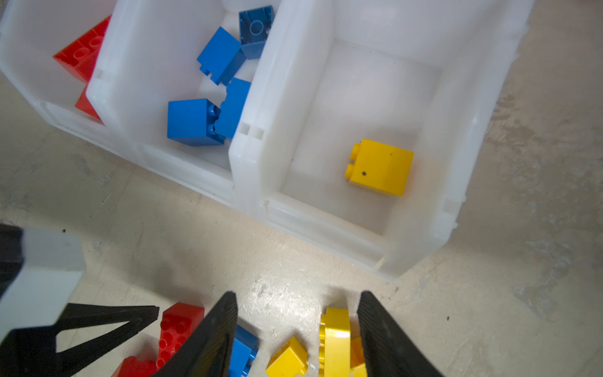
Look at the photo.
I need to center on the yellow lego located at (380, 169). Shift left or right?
right
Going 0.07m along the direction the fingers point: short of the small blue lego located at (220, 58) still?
yes
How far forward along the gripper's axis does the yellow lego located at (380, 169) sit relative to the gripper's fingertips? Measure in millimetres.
84mm
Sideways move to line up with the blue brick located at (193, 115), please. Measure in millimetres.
90mm to the left
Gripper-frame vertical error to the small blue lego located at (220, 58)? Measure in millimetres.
98mm up
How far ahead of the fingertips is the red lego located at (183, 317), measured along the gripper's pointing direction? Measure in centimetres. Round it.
6cm
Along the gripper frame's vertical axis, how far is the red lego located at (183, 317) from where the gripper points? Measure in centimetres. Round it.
10cm down
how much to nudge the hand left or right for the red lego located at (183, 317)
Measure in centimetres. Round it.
11cm to the left
